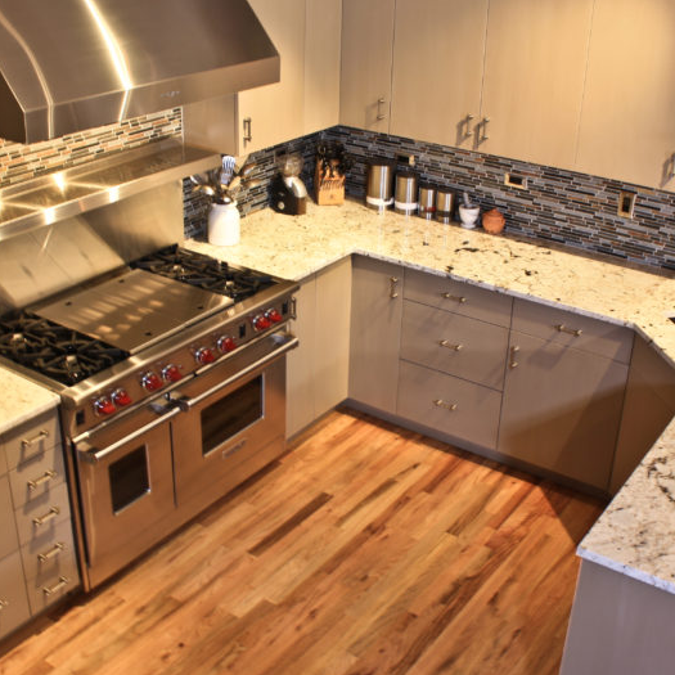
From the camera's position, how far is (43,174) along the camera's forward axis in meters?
3.68

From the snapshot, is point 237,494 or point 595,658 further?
point 237,494

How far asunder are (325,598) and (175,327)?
118 cm

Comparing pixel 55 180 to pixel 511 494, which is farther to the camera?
pixel 511 494

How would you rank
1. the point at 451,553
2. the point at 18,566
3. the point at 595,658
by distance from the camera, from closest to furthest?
the point at 595,658
the point at 18,566
the point at 451,553

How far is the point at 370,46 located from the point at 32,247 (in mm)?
1864

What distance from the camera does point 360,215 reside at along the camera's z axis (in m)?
4.84

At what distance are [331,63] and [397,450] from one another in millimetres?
1864

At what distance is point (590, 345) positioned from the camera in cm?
402

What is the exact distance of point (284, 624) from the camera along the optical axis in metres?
3.59

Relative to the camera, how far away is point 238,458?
13.6 ft

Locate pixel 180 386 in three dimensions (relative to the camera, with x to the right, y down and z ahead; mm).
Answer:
(-590, 184, 3649)

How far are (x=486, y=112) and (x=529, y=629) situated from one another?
2.19 metres

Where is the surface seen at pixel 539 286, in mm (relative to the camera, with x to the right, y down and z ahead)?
(859, -219, 4136)

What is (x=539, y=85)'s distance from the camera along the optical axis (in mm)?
4127

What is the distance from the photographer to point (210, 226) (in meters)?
4.38

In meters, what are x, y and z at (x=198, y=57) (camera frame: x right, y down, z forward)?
(-0.50, -1.00, 3.45)

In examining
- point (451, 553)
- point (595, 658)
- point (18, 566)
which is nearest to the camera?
point (595, 658)

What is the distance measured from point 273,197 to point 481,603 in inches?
86.7

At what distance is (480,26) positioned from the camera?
4.18m

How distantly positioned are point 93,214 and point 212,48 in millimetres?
848

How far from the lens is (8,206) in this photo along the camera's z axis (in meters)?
3.45

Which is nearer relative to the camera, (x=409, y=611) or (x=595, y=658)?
(x=595, y=658)
